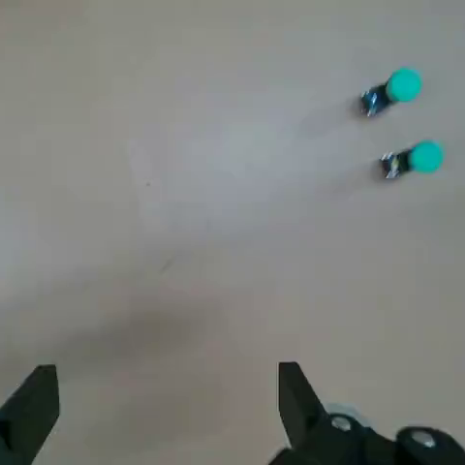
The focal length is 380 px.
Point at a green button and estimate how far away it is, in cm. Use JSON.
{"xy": [405, 81], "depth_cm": 43.1}
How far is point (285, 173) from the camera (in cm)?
51.7
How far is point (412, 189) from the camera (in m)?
0.515
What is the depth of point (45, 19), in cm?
50.6
